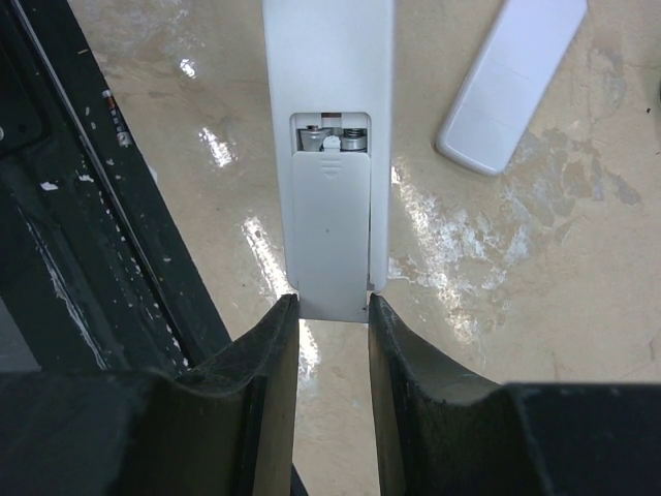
The sideways correction needed to align the end effector with the white remote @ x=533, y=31 is 13.4 centimetres to the right.
The fingertips would come level with the white remote after a forward move of 21.1 centimetres.
